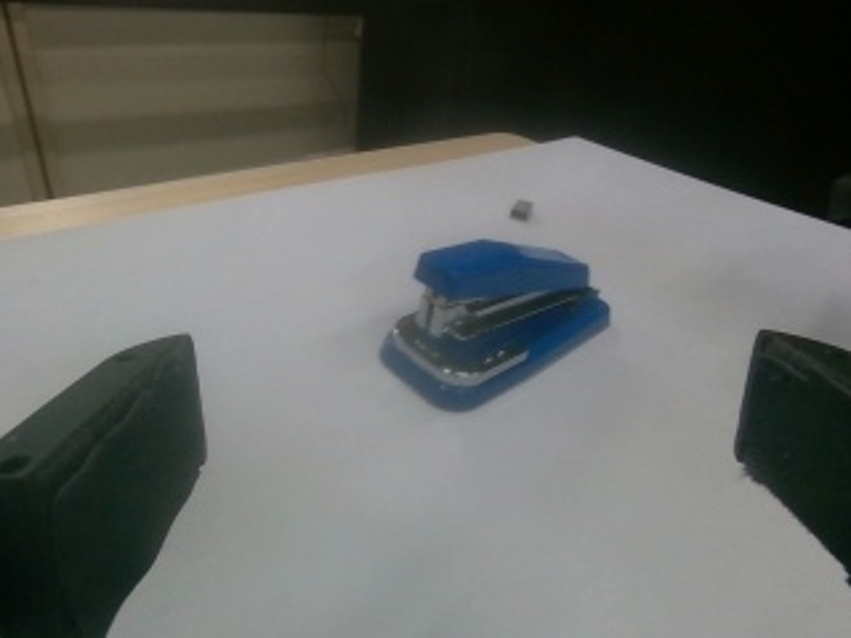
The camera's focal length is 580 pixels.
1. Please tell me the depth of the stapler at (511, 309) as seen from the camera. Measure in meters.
0.278 m
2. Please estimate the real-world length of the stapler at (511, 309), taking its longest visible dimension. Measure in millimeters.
110 mm
